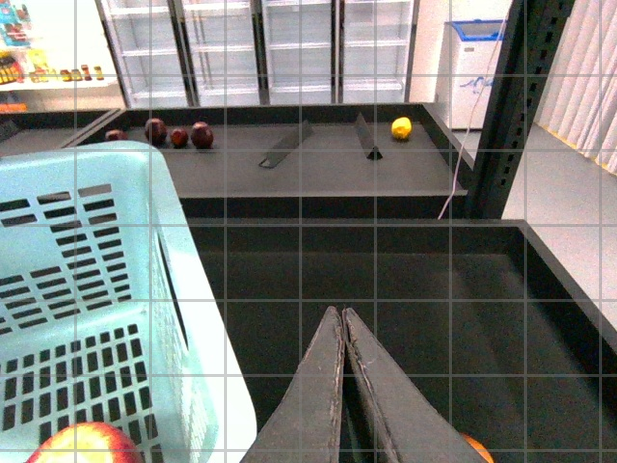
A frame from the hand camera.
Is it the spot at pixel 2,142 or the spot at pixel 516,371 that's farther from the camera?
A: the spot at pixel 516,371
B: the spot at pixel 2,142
B: the spot at pixel 2,142
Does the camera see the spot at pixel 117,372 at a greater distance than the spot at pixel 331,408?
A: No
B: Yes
B: Yes
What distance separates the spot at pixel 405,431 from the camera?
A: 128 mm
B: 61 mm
B: 61 mm
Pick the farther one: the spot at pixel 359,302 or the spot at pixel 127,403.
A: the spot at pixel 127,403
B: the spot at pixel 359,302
B: the spot at pixel 359,302
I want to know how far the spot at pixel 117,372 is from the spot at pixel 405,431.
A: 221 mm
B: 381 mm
B: 381 mm
